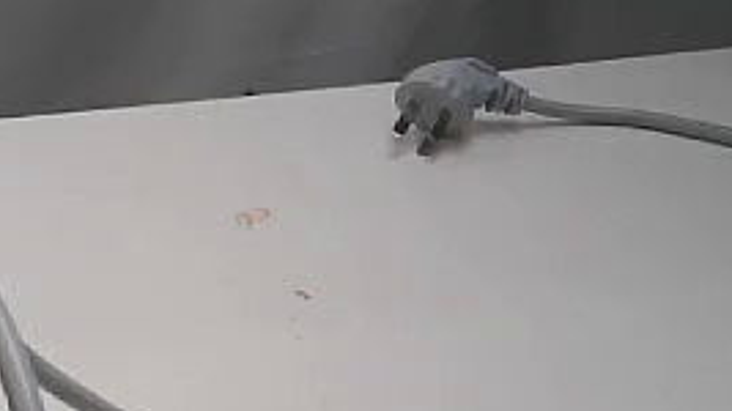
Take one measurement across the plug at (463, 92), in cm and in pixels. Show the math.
Physical size ≈ 5.6 cm
Opposite edges: (393, 125), (505, 74)
Apparent size = √((505 − 393)² + (125 − 74)²) = 123 px
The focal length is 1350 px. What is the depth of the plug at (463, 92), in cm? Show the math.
Distance = focal length × physical size / apparent size = 1350 × 5.6 / 123 = 61.5 cm
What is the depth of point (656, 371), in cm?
46.0
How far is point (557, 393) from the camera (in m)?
0.454
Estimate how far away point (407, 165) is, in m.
0.603
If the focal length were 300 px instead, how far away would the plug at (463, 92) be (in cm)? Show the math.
Distance = focal length × physical size / apparent size = 300 × 5.6 / 123 = 13.7 cm
